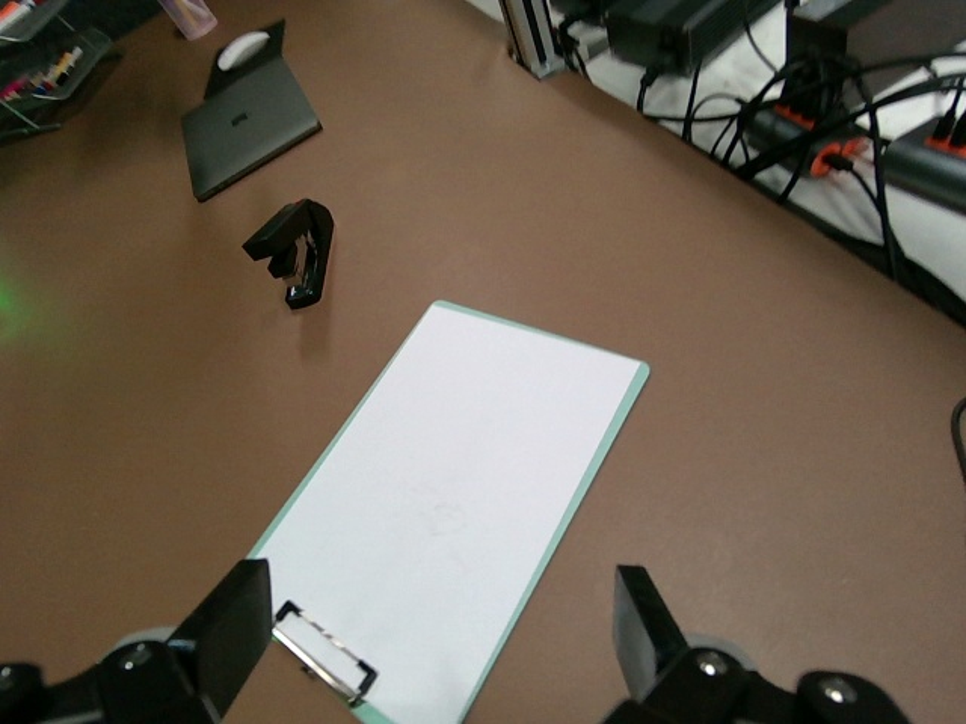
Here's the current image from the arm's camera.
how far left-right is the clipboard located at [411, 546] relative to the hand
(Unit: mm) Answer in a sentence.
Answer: With respect to the gripper tips, the lateral displacement of the clipboard located at [411, 546] is 41 mm left.
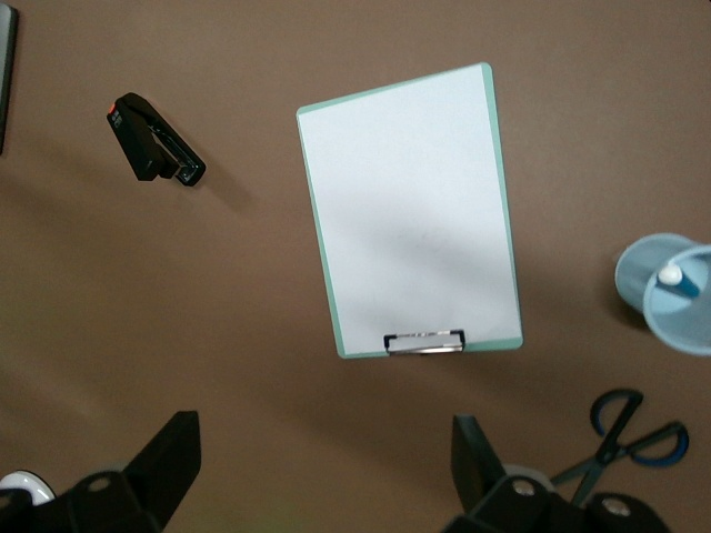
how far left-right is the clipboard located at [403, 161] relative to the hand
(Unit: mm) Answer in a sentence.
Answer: With respect to the gripper tips, the lateral displacement of the clipboard located at [403, 161] is 65 mm right.
